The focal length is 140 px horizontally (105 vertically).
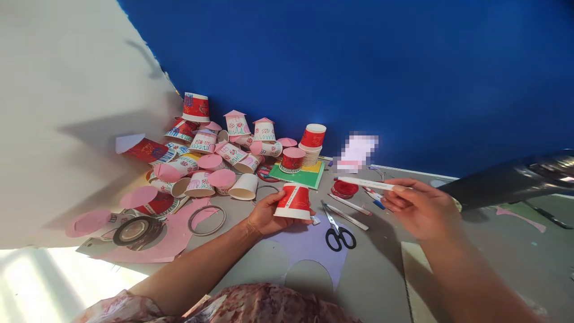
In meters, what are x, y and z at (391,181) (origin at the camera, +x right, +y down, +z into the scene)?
(0.180, 0.040, 0.234)

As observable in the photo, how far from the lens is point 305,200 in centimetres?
27.8

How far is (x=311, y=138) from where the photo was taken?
0.388 meters

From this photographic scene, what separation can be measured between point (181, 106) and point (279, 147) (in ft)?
1.062

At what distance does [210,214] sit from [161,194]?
126 millimetres

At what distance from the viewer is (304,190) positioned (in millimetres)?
293

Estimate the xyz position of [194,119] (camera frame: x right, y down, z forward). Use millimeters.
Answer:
(-245, -164, 402)

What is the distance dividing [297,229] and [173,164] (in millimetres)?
356

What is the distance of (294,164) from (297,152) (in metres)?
0.048

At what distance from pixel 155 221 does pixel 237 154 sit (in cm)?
27.2

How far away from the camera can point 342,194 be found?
0.388 metres

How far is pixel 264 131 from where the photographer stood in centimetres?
39.8

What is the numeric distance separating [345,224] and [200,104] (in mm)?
546

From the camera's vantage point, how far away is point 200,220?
0.346 meters

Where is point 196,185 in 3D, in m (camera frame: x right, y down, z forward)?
(-0.207, 0.073, 0.350)

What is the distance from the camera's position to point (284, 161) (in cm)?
42.5

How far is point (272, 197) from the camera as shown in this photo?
28.2 cm

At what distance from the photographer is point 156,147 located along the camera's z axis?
1.115 ft
